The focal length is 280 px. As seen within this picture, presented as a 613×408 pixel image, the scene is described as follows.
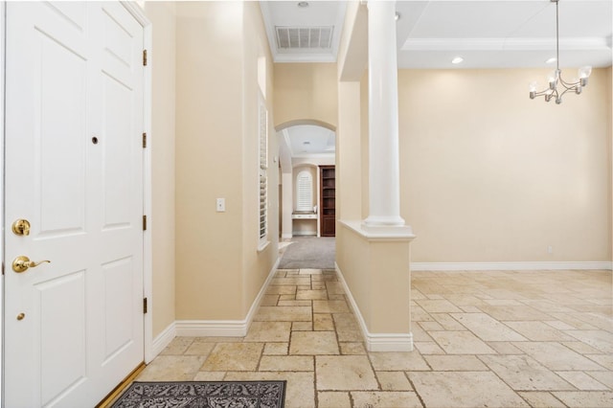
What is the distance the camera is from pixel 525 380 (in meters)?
1.79

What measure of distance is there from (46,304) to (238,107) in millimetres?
1821

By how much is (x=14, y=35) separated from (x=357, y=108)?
3.71 m

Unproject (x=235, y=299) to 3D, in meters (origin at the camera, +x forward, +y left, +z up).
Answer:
(2.41, 0.62, -0.83)

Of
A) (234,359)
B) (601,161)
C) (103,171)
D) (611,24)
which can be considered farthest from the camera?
(601,161)

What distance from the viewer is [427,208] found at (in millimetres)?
4715

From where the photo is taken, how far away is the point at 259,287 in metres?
3.14

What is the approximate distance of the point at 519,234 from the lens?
15.4 feet

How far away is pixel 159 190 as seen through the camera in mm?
2160

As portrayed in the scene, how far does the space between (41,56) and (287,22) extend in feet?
10.2

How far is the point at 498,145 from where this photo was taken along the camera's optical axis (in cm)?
470

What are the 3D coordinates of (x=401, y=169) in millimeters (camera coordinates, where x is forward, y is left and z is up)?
(4699, -1620, 594)

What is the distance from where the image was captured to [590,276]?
14.1 feet

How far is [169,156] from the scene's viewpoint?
90.7 inches

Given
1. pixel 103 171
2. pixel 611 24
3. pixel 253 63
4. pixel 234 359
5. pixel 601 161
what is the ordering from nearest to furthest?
pixel 103 171 → pixel 234 359 → pixel 253 63 → pixel 611 24 → pixel 601 161

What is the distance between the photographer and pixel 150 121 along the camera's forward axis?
2043 millimetres

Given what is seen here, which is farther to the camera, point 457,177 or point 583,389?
point 457,177

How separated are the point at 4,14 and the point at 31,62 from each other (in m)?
0.17

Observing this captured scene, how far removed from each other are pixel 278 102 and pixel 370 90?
7.97ft

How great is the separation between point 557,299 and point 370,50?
3633 mm

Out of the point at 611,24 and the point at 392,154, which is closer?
the point at 392,154

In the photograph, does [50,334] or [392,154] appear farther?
[392,154]

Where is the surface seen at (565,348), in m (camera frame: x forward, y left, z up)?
(2.19, -2.05, -1.14)
